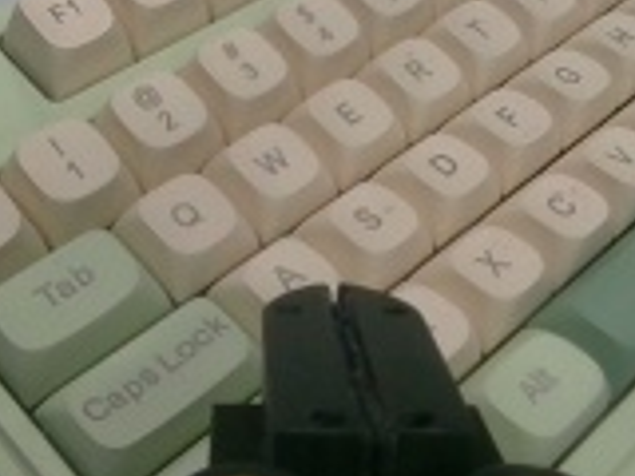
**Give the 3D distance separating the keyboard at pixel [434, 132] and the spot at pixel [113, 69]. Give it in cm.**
6.0

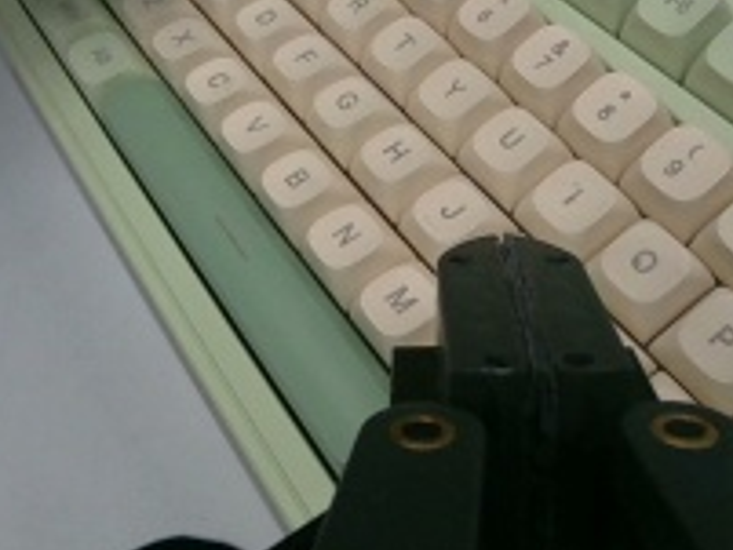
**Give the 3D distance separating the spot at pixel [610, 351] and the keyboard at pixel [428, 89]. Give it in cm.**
10.7

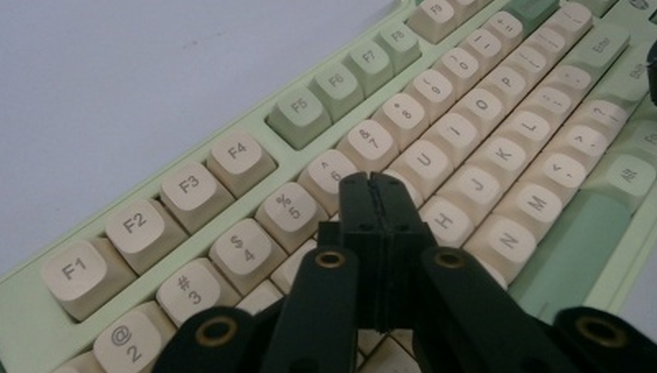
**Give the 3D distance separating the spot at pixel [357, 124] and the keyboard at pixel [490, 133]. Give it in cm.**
5.4

